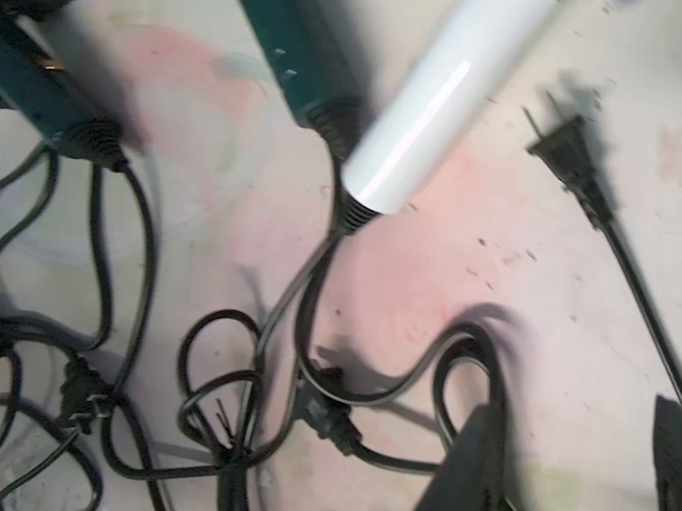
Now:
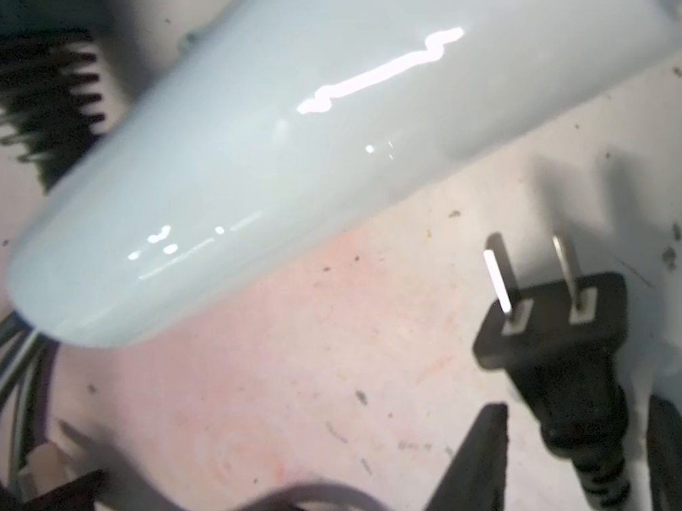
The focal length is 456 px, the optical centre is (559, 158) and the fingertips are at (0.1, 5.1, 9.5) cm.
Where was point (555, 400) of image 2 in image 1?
[561, 164]
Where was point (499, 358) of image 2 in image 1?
[535, 149]
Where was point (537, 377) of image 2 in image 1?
[553, 154]
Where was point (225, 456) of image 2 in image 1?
[413, 321]
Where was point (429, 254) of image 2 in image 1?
[503, 148]
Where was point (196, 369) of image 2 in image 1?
[397, 267]
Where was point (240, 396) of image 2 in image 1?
[420, 274]
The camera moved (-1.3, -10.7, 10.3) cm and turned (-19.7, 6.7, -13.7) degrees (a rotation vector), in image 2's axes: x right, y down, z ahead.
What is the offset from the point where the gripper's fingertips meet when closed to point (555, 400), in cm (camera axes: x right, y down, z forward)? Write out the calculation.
Same point in image 1: (561, 164)
Lens distortion: small
Corrected for the turn = (561, 164) rotated by (19.7, -6.7, 13.7) degrees = (524, -4)
Parallax in y = -4 - 400 = -404 px
Pixels from centre = -4 - 158 = -162 px
Depth = (focal length × move down - pixels from centre × move ahead) / parallax = (456 × (-10.7) - (-162) × 10.3) / (-404) = (-4879.2 - (-1668.6)) / (-404) = -3210.6 / (-404) = 7.9 cm
Right of the camera ≈ -0.1 cm
Down from the camera ≈ 3.9 cm
Offset = (right, down, depth) - fingertips = (-0.1, 3.9, 7.9) - (0.1, 5.1, 9.5) = (-0.2, -1.2, -1.6) cm
Between the fingers? maybe
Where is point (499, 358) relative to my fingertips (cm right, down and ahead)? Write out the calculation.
Same point in image 1: (535, 149)
Lens distortion: small
Corrected for the turn = (535, 149) rotated by (19.7, -6.7, 13.7) degrees = (500, -28)
Parallax in y = -28 - 358 = -386 px
Pixels from centre = -28 - 158 = -186 px
Depth = (focal length × move down - pixels from centre × move ahead) / parallax = (456 × (-10.7) - (-186) × 10.3) / (-386) = (-4879.2 - (-1915.8)) / (-386) = -2963.4 / (-386) = 7.7 cm
Right of the camera ≈ -1.0 cm
Down from the camera ≈ 3.1 cm
Offset = (right, down, depth) - fingertips = (-1.0, 3.1, 7.7) - (0.1, 5.1, 9.5) = (-1.1, -2.0, -1.8) cm
Between the fingers? no
